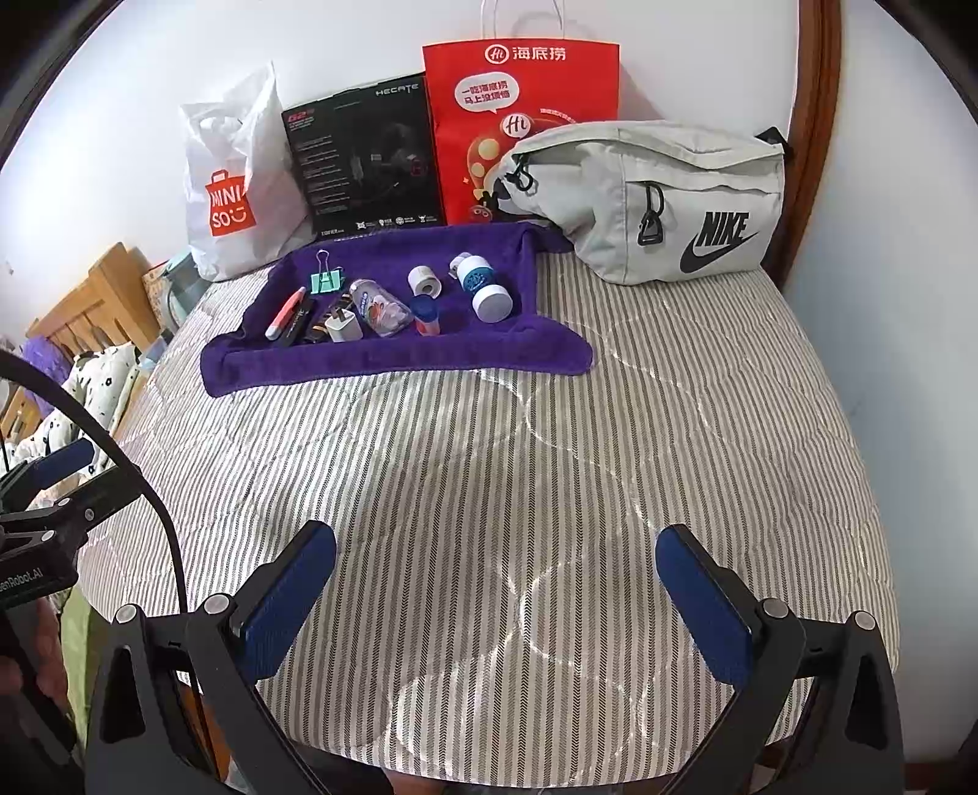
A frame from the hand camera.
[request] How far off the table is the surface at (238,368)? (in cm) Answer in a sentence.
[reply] It's 2.2 centimetres up.
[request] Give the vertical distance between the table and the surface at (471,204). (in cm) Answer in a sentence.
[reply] Its height is 4.5 centimetres.
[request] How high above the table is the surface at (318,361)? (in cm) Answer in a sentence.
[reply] It's 2.5 centimetres up.
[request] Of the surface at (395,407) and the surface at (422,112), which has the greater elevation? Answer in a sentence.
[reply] It's the surface at (422,112).
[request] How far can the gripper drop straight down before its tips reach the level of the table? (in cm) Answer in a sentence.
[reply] The drop is 11.9 centimetres.
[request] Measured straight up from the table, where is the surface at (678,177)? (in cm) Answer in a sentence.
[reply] It's 12.8 centimetres up.
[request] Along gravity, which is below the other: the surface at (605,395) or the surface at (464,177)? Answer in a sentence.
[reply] The surface at (605,395) is lower.
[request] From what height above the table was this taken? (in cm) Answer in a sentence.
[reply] The camera is at 24.6 centimetres.
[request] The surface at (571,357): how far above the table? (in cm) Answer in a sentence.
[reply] Its height is 1.5 centimetres.
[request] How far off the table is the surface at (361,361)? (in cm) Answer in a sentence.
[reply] It's 2.0 centimetres up.
